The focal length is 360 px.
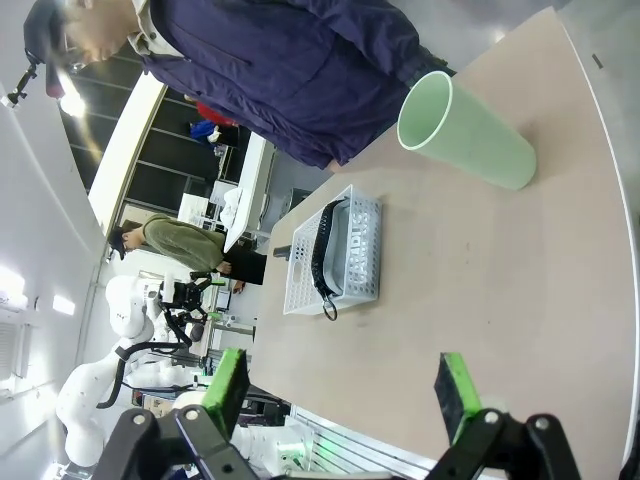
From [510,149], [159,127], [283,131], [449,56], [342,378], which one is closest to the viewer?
[510,149]

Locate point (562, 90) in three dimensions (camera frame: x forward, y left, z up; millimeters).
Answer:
(324, -290, 188)

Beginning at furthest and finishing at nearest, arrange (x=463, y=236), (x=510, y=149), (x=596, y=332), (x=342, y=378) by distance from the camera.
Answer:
(x=342, y=378), (x=463, y=236), (x=510, y=149), (x=596, y=332)

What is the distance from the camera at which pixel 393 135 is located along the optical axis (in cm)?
66.4

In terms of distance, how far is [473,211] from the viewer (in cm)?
44.3

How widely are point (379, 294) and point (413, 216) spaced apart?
14.1 centimetres

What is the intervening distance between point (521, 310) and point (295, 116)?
0.56 m

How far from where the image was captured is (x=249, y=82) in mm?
643

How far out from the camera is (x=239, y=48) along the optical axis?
0.58 metres

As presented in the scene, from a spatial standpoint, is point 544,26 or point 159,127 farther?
point 159,127

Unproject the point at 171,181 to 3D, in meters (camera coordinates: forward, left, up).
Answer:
(5.024, 2.089, 1.037)

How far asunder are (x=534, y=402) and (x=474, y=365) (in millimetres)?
93

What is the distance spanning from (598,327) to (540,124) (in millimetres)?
242

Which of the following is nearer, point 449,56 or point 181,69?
point 181,69

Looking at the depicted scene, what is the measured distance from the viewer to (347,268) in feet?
1.92

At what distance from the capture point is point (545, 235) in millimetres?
336

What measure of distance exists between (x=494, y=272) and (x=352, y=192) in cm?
30.1

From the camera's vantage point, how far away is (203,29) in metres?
0.56

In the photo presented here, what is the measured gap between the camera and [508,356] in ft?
1.14

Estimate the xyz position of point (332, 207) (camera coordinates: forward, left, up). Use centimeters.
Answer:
(64.1, -3.4, 7.9)

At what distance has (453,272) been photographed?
1.496ft

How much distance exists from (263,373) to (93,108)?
4932mm

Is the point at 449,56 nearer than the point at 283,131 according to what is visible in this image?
No
